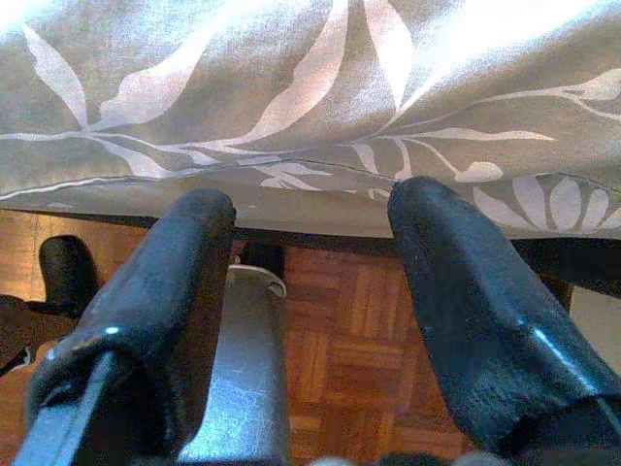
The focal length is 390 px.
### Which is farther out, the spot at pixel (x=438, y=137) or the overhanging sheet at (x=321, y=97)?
The spot at pixel (x=438, y=137).

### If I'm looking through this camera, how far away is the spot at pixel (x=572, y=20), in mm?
Approximately 98mm.

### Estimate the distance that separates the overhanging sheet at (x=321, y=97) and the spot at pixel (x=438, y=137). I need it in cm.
Approximately 4.9cm.

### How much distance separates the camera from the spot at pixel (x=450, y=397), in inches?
Approximately 2.7in.

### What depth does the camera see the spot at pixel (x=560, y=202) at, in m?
Approximately 0.188m.

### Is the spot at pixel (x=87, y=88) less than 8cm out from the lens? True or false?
False.

